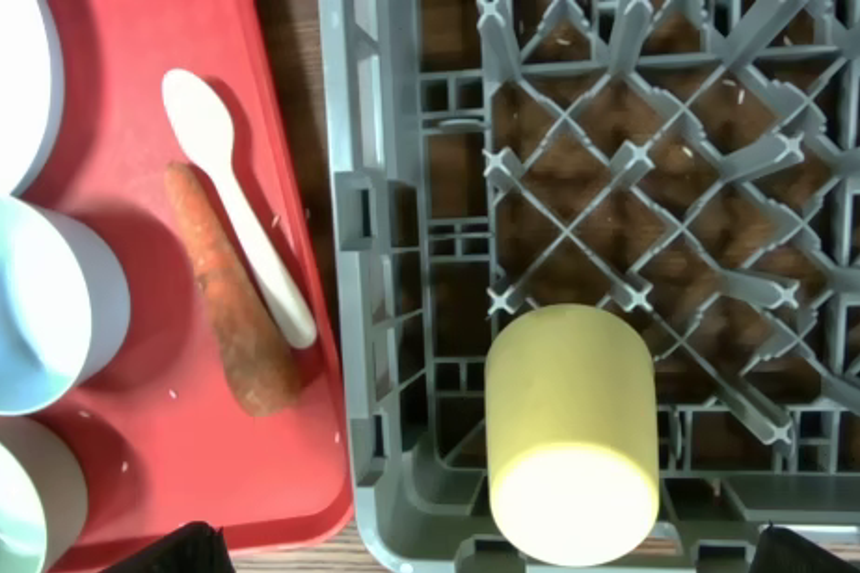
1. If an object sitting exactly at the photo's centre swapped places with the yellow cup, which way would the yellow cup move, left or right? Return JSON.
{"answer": "left"}
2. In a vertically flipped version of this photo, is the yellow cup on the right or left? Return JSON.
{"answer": "right"}
